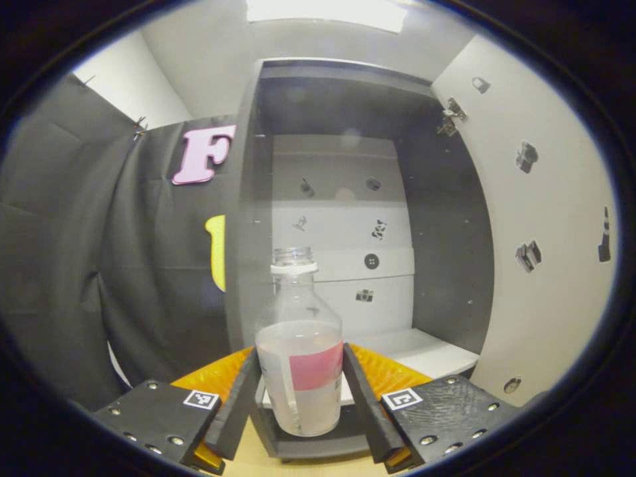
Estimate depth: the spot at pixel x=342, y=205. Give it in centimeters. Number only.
48.5

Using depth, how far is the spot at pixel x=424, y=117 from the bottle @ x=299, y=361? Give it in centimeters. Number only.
53.0

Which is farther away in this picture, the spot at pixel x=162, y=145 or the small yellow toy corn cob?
not in this picture

